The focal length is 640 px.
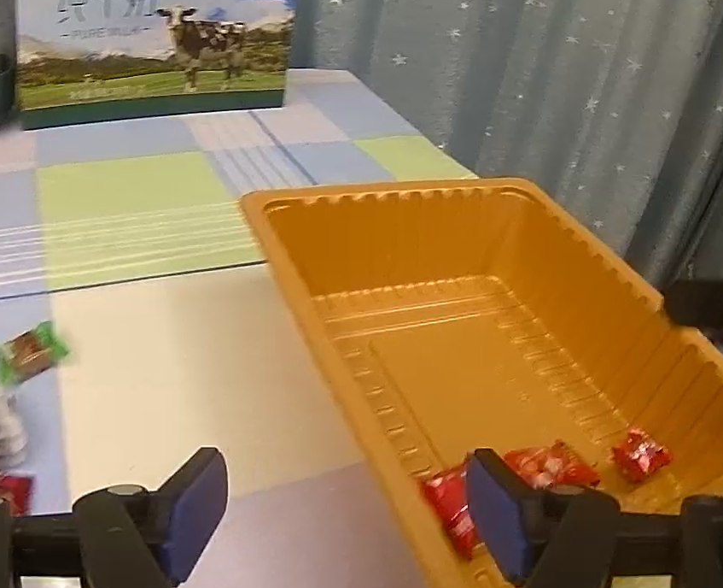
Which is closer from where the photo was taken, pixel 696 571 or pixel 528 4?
pixel 696 571

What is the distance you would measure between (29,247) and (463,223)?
0.301 metres

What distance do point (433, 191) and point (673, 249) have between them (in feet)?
3.945

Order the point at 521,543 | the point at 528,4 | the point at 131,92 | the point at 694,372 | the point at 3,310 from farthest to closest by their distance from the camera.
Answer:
the point at 528,4, the point at 131,92, the point at 3,310, the point at 694,372, the point at 521,543

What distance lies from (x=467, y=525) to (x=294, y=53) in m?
0.733

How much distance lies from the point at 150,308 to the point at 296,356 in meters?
0.096

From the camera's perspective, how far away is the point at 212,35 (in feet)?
1.901

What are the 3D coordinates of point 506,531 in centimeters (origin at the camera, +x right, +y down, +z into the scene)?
(2.5, 4.1, 10.4)

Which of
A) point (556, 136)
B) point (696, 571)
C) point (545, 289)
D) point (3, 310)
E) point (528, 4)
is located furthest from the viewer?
point (556, 136)

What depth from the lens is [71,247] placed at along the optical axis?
0.406 metres

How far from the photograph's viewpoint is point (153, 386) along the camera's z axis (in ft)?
1.064

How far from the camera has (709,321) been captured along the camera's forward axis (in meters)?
0.211

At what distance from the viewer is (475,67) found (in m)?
1.014

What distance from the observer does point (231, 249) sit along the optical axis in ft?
1.428

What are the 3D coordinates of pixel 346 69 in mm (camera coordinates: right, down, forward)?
(-20, -319, 871)

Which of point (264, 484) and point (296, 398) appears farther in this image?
point (296, 398)

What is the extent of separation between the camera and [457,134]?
106.6 centimetres

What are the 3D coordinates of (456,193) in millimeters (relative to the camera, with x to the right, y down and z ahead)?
(64, -68, 425)

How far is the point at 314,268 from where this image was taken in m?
0.397

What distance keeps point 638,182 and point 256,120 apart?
33.86 inches

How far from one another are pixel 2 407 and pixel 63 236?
0.178m

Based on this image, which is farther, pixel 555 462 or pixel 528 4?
pixel 528 4

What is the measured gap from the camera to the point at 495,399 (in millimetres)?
359
